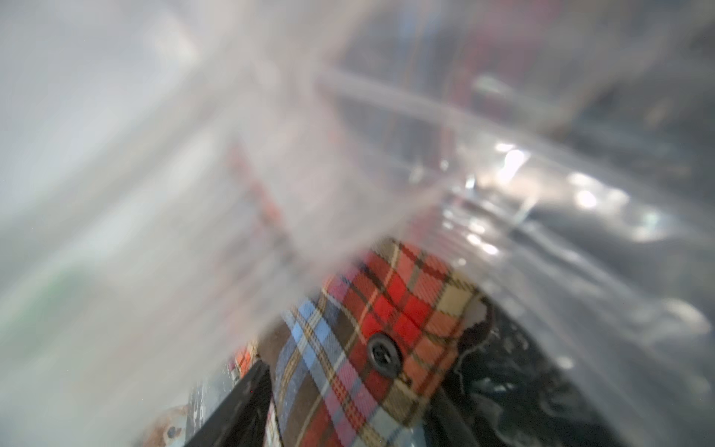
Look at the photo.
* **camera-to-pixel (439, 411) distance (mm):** 83
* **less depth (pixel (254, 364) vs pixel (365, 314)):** pixel (254, 364)
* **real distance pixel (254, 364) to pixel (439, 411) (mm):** 64
